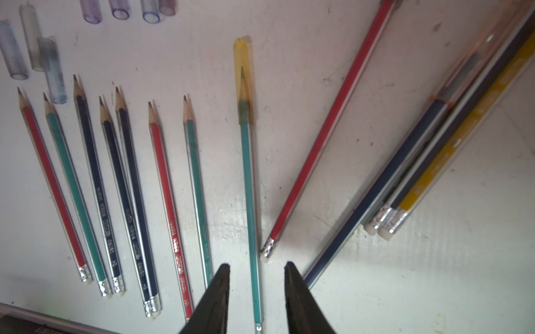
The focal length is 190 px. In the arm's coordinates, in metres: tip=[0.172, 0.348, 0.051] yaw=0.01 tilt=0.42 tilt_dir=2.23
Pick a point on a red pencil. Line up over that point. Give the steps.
Red pencil: at (379, 22)
Going straight down, the gripper lands at: (274, 236)
Gap right in the picture ≈ 0.054 m
Gap up in the picture ≈ 0.121 m
Picture right, in the arm's axes = (cos(yaw), sin(yaw)) = (cos(0.01), sin(0.01)) = (1.000, 0.010)
Picture up, in the arm's axes = (-sin(yaw), cos(yaw)) = (-0.010, 1.000)
Move = gap right · picture right + gap up · picture up = 0.054 · (1.000, 0.010) + 0.121 · (-0.010, 1.000) = (0.053, 0.122) m
Target = tip + move = (0.172, 0.348) + (0.053, 0.122) = (0.225, 0.470) m
Length of the move = √(0.053² + 0.122²) = 0.133 m
Lined up before moving (within 0.02 m)? 0.133 ≥ 0.02, so no
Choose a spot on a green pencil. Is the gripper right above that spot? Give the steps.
Green pencil: at (53, 120)
Going straight down, the gripper lands at: (274, 236)
Gap right in the picture ≈ -0.203 m
Gap up in the picture ≈ 0.078 m
Picture right, in the arm's axes = (cos(yaw), sin(yaw)) = (cos(0.01), sin(0.01)) = (1.000, 0.010)
Picture up, in the arm's axes = (-sin(yaw), cos(yaw)) = (-0.010, 1.000)
Move = gap right · picture right + gap up · picture up = -0.203 · (1.000, 0.010) + 0.078 · (-0.010, 1.000) = (-0.204, 0.076) m
Target = tip + move = (0.172, 0.348) + (-0.204, 0.076) = (-0.032, 0.424) m
Length of the move = √((-0.204)² + 0.076²) = 0.218 m
Lined up (within 0.02 m)? 0.218 ≥ 0.02, so no
